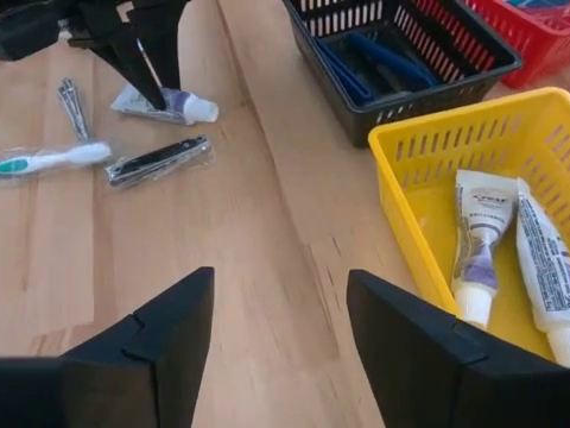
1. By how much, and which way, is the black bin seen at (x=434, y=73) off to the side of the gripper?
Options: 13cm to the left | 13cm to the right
13cm to the right
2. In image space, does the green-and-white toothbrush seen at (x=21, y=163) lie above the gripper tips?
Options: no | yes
yes
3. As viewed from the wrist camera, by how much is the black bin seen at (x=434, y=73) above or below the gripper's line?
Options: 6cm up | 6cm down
6cm up
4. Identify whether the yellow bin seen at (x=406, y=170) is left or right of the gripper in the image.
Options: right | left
right
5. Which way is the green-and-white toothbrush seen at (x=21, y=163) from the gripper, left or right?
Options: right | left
left
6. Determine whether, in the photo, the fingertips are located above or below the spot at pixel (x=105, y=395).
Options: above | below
above
